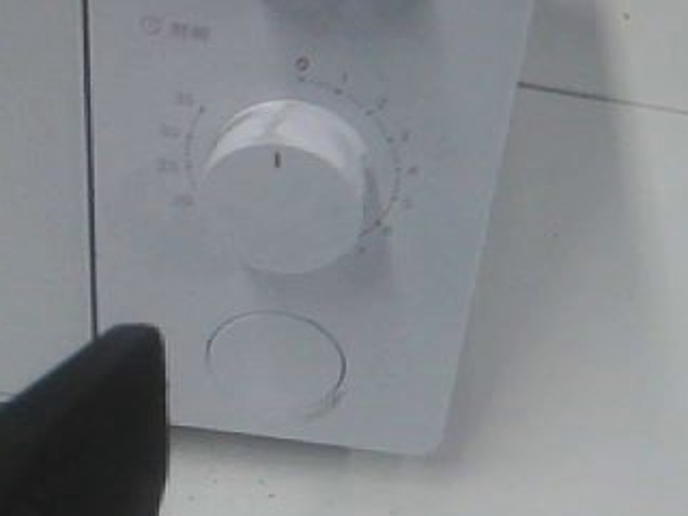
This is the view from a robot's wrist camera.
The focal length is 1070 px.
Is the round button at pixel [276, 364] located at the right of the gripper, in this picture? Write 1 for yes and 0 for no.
0
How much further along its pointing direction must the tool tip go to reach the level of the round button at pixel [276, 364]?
approx. 13.2 centimeters
